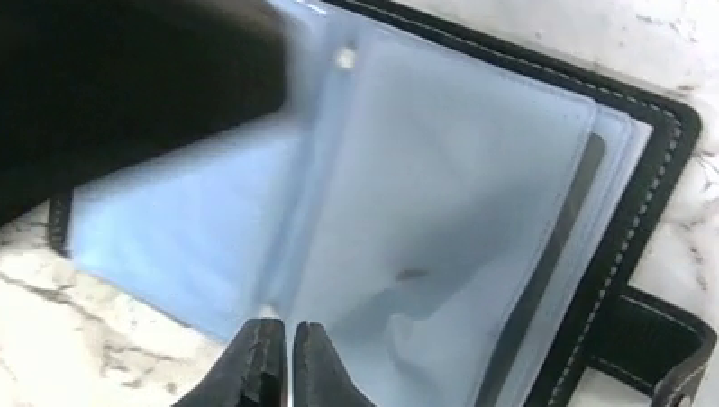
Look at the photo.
**Question:** In terms of depth, which comes first from the camera: the spot at pixel (386, 274) or the spot at pixel (8, 298)?
1) the spot at pixel (386, 274)
2) the spot at pixel (8, 298)
**Answer:** 1

**Question:** The spot at pixel (62, 391) is how far from the spot at pixel (386, 274)?
1) 0.136 meters
2) 0.064 meters
3) 0.292 meters
**Answer:** 1

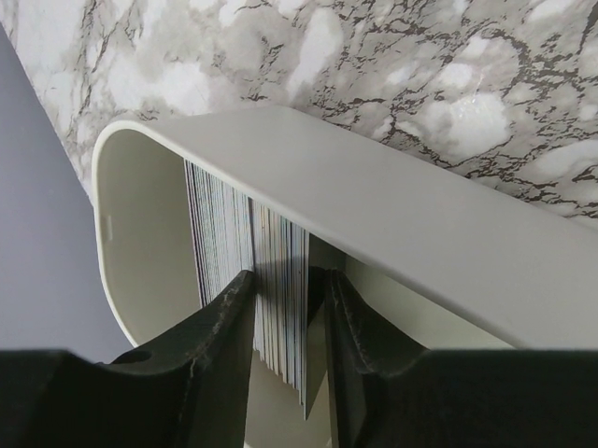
**Question:** In terms of depth, which comes first from the camera: the spot at pixel (75, 36) or the spot at pixel (539, 55)?
1) the spot at pixel (539, 55)
2) the spot at pixel (75, 36)
**Answer:** 1

**Question:** The spot at pixel (515, 35) is how far from the spot at pixel (75, 36)?
1) 0.140 meters
2) 0.038 meters
3) 0.269 meters
4) 0.073 meters
**Answer:** 3

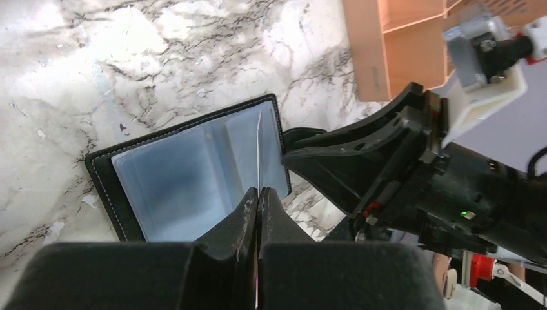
**Question:** In terms of depth, which comes first from the camera: the spot at pixel (329, 28) or the spot at pixel (17, 154)?
1) the spot at pixel (329, 28)
2) the spot at pixel (17, 154)
**Answer:** 2

**Question:** The spot at pixel (513, 257) is how far from the spot at pixel (119, 225)?
1) 0.741 meters
2) 0.238 meters
3) 1.305 meters
4) 0.420 meters
**Answer:** 4

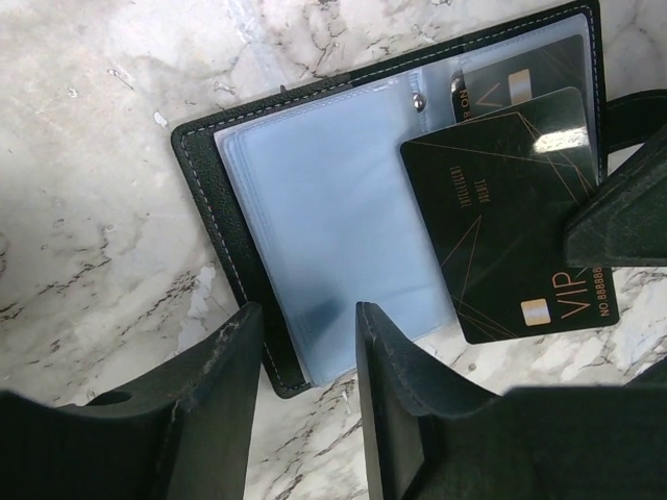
**Question:** In terms of depth, which comes first from the camera: the spot at pixel (419, 207) or the spot at pixel (632, 178)?
1) the spot at pixel (632, 178)
2) the spot at pixel (419, 207)
**Answer:** 1

**Question:** The spot at pixel (148, 353) is how far from the spot at pixel (549, 160)?
1) 0.146 meters
2) 0.085 meters
**Answer:** 1

